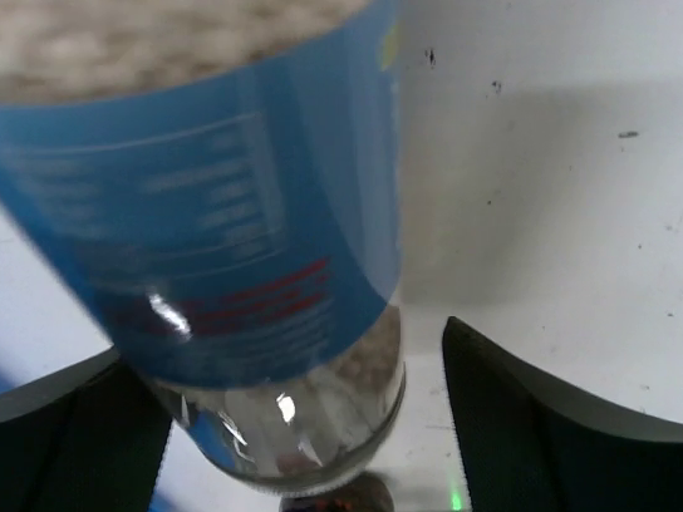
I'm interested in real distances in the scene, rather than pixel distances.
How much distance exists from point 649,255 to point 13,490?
16.1 centimetres

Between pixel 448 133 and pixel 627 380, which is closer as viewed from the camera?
pixel 448 133

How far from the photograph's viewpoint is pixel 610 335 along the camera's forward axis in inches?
6.90

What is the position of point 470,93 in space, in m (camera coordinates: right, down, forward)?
(0.027, -0.034, 0.105)

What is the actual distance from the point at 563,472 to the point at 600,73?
0.260 feet

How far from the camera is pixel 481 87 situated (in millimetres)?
104

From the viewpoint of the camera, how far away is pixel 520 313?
16.4 cm

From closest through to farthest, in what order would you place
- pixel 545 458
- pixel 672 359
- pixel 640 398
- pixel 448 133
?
pixel 545 458 → pixel 448 133 → pixel 672 359 → pixel 640 398

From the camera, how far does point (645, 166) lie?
0.395 feet

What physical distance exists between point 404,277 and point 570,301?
57 mm

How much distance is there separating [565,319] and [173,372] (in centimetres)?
13.0

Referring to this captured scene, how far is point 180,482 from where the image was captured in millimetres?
277

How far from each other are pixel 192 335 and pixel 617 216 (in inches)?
4.44

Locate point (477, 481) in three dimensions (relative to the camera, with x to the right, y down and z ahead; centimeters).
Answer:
(3.2, 5.3, 11.4)

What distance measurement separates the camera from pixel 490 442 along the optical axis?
104 millimetres

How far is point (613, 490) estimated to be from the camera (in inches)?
2.31

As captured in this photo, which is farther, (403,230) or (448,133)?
(403,230)

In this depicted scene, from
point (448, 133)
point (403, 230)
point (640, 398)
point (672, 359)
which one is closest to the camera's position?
point (448, 133)

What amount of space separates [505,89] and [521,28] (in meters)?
0.013

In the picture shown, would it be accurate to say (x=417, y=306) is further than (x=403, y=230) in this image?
Yes

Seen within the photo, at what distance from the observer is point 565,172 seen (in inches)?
4.76

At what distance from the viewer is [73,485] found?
0.278 ft

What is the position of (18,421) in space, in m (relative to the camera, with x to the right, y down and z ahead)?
(-0.049, 0.025, 0.072)
